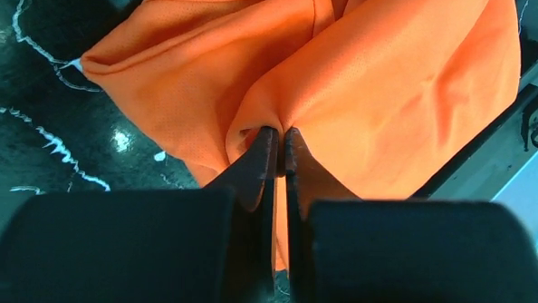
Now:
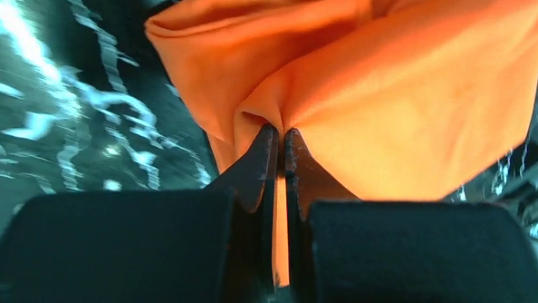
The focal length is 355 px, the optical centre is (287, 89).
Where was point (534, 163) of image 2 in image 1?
[534, 62]
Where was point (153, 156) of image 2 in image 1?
out of view
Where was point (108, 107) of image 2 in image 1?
out of view
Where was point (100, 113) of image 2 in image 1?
out of view
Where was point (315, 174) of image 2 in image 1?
on the gripper
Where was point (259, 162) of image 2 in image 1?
on the gripper
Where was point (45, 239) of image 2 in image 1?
on the gripper
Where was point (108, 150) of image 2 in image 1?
out of view
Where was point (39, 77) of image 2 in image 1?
out of view
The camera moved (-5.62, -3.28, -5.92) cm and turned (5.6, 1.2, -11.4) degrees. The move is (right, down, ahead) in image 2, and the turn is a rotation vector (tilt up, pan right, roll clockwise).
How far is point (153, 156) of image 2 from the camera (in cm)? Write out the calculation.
In image 1: out of view, so can't triangulate
Depth by eye ≈ 18.2 cm
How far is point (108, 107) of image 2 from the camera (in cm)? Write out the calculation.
In image 1: out of view, so can't triangulate
Depth by eye ≈ 16.1 cm
